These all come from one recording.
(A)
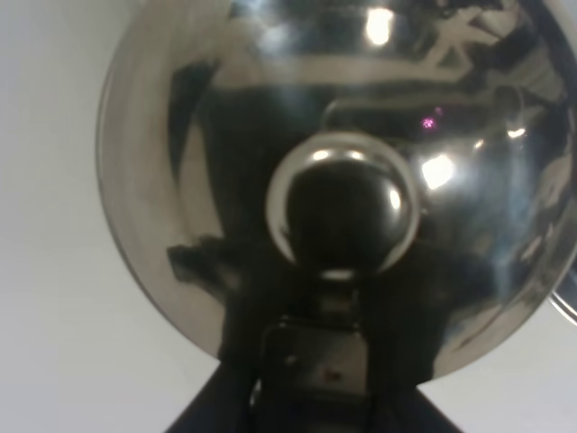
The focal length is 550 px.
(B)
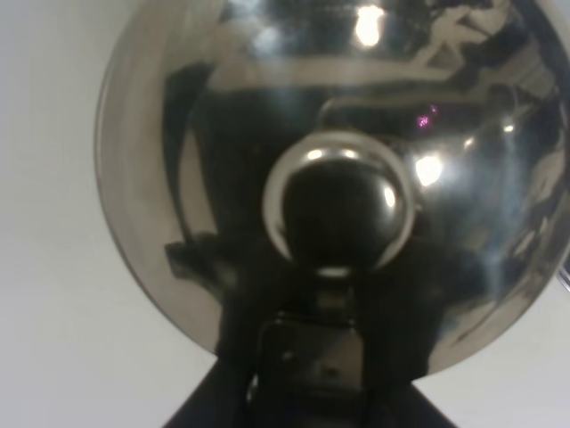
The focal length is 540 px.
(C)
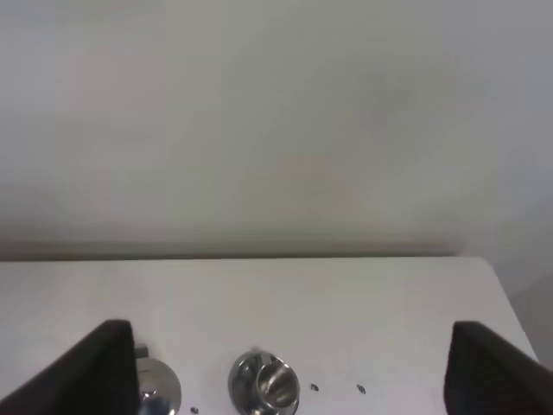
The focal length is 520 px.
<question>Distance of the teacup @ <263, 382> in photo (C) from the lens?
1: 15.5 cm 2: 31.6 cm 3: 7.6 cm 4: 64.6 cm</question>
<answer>4: 64.6 cm</answer>
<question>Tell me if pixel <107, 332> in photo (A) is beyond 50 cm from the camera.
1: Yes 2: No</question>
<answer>2: No</answer>
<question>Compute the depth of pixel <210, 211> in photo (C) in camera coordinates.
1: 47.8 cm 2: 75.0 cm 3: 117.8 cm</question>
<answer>2: 75.0 cm</answer>
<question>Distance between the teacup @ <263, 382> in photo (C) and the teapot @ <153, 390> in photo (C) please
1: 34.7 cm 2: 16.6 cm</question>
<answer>2: 16.6 cm</answer>
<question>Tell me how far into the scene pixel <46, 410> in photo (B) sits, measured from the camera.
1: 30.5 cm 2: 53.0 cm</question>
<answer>1: 30.5 cm</answer>
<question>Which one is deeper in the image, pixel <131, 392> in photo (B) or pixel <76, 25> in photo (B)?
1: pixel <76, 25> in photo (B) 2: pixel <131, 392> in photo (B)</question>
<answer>2: pixel <131, 392> in photo (B)</answer>
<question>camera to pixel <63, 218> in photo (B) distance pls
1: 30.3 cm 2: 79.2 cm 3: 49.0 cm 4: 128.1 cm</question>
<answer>1: 30.3 cm</answer>
